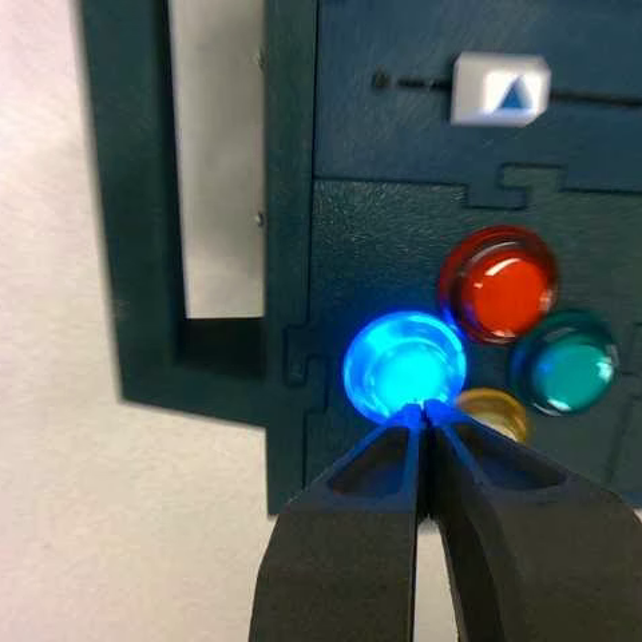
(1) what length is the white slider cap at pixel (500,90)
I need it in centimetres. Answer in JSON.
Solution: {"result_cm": 2.1}
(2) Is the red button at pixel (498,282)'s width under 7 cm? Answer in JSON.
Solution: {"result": true}
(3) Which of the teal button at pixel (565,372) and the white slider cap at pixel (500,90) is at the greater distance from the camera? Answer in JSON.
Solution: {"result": "teal button"}
